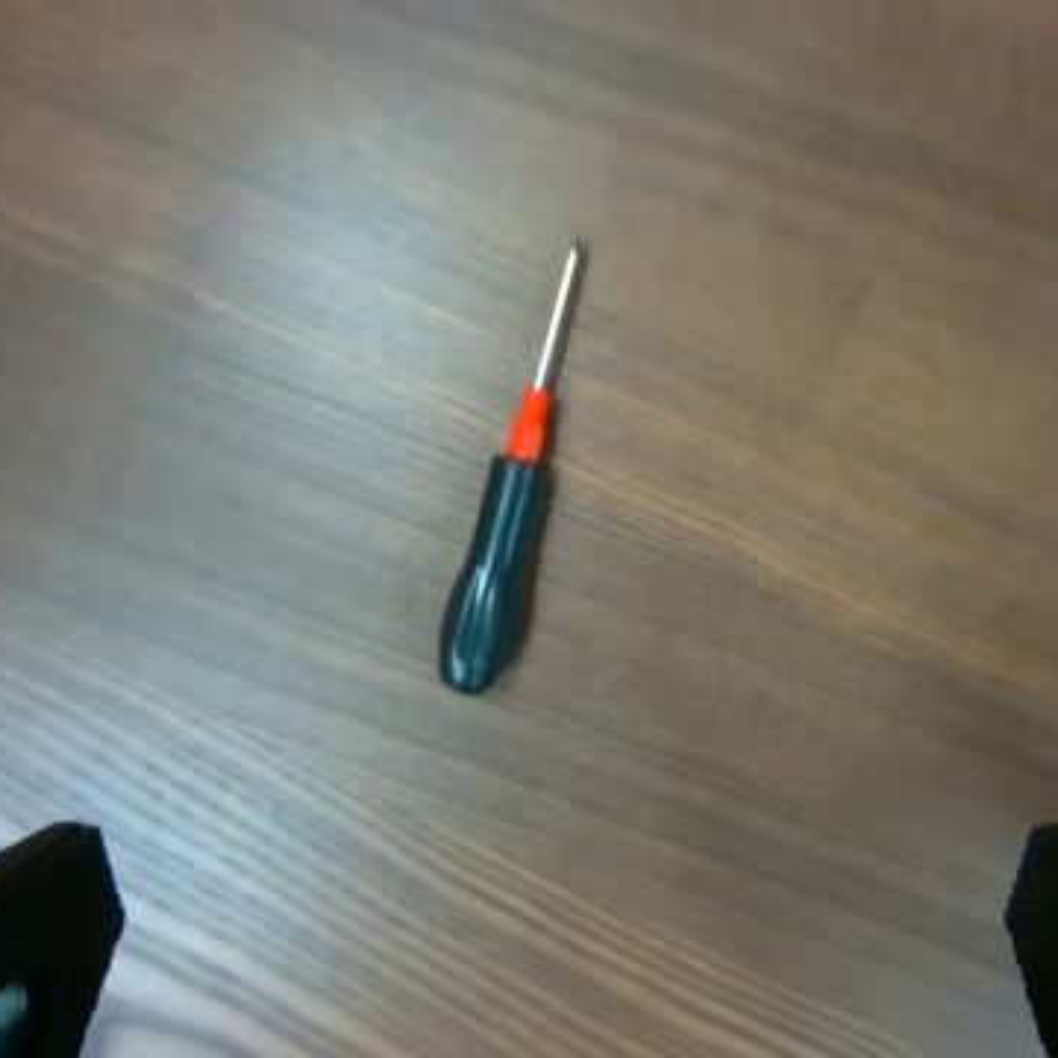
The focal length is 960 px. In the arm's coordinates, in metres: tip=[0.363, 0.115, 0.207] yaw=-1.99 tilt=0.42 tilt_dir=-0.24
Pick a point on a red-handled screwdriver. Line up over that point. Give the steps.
Red-handled screwdriver: at (489, 606)
Where the gripper would land: (622, 608)
Offset right in the picture ≈ -0.041 m
Offset up in the picture ≈ 0.001 m
Picture right, in the arm's axes = (cos(yaw), sin(yaw)) = (cos(-1.99), sin(-1.99)) = (-0.407, -0.913)
Picture up, in the arm's axes = (-sin(yaw), cos(yaw)) = (0.913, -0.407)
Move = offset right * picture right + offset up * picture up = -0.041 * (-0.407, -0.913) + 0.001 * (0.913, -0.407) = (0.018, 0.037) m
New position = tip + move = (0.363, 0.115) + (0.018, 0.037) = (0.381, 0.152) m
Length of the move = sqrt(0.018^2 + 0.037^2) = 0.041 m
Lined up before the move (within 0.02 m)? 0.041 >= 0.02, so no
